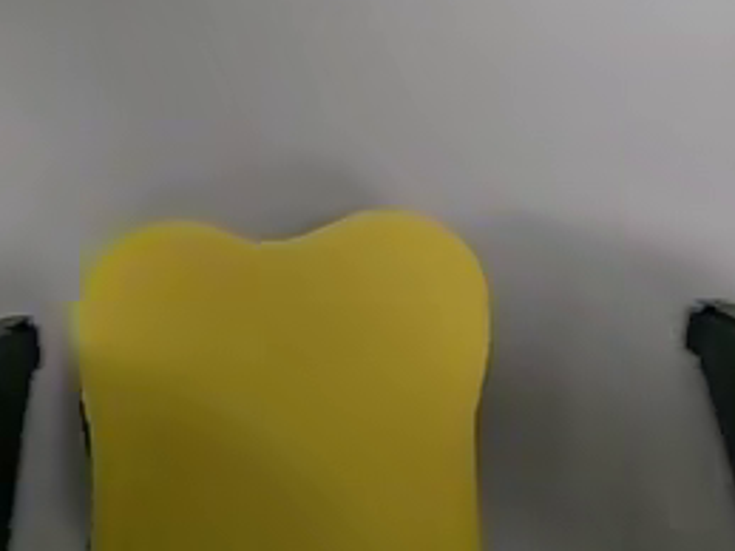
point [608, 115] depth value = 5 inches
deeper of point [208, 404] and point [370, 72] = point [370, 72]
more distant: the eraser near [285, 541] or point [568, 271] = point [568, 271]
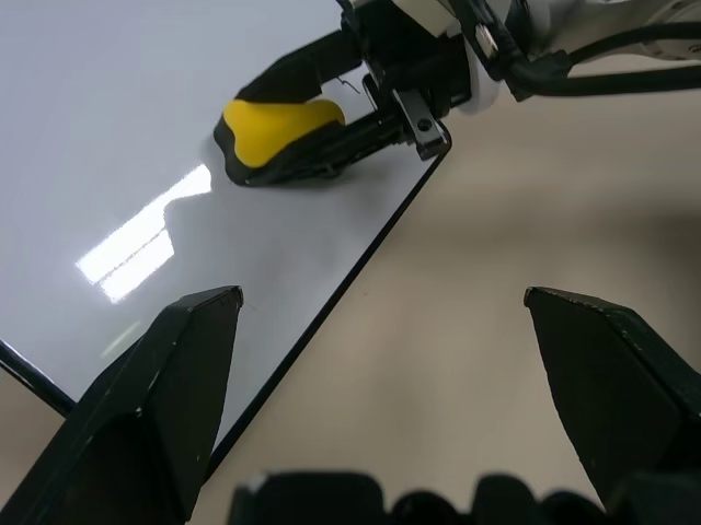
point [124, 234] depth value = 7 inches
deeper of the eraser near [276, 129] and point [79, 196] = the eraser near [276, 129]
